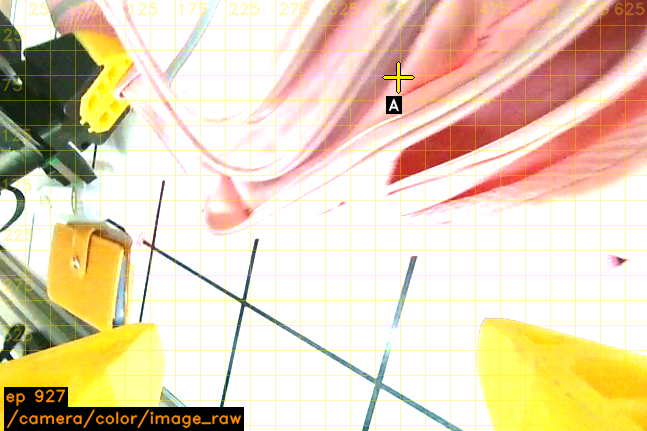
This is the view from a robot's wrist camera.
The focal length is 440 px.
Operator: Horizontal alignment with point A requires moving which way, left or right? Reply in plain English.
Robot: My answer: right.
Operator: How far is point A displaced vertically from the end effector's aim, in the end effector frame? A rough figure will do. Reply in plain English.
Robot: Moving 41 mm up aligns it.
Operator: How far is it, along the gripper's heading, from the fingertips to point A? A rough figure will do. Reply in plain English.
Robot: Something like 67 mm.
